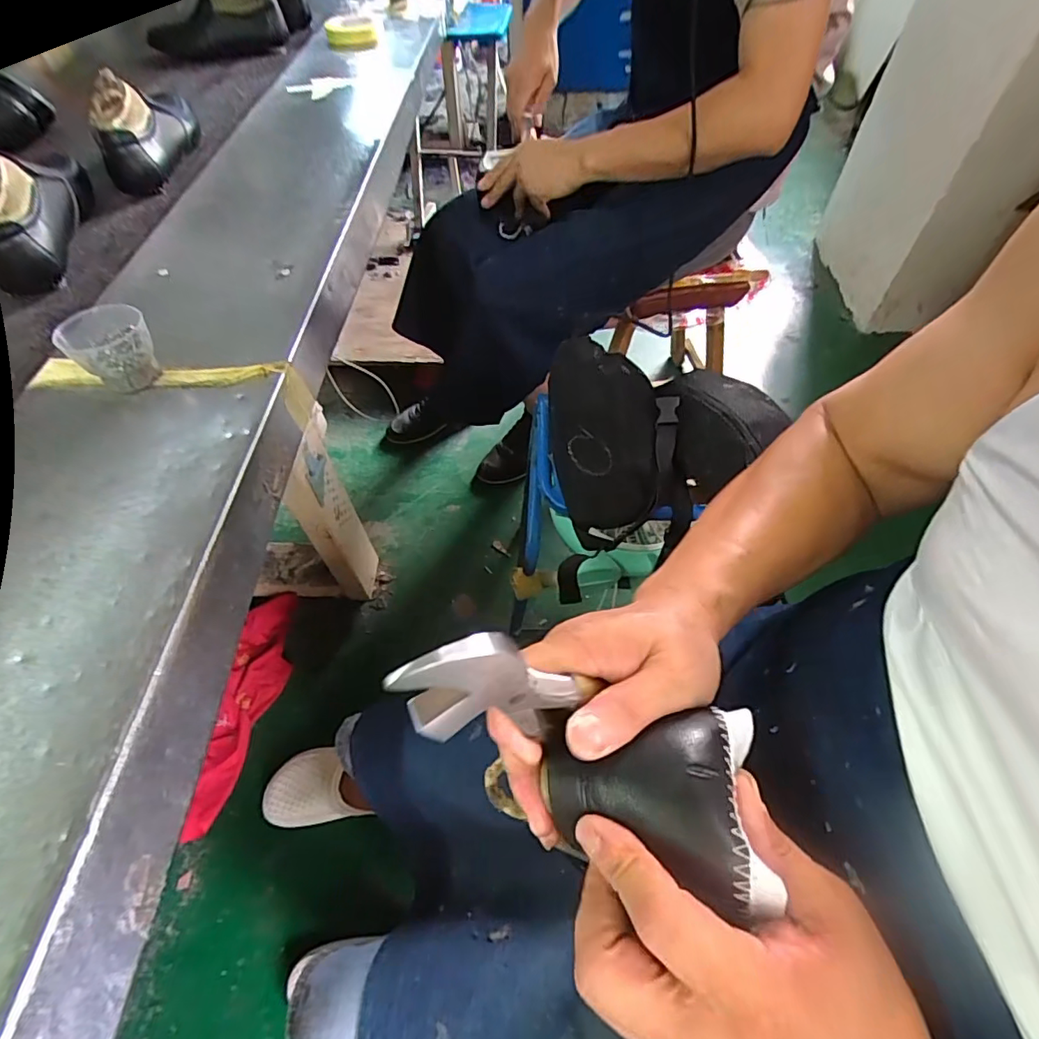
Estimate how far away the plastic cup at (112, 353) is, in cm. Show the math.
Edge pixels: (53, 344), (153, 344)
Actual size: about 8.4 cm
Size in pixels = 153 - 53 = 100 px
Focal length: about 530 px
Depth = focal length * actual size / size in pixels = 530 * 8.4 / 100 = 44.5 cm
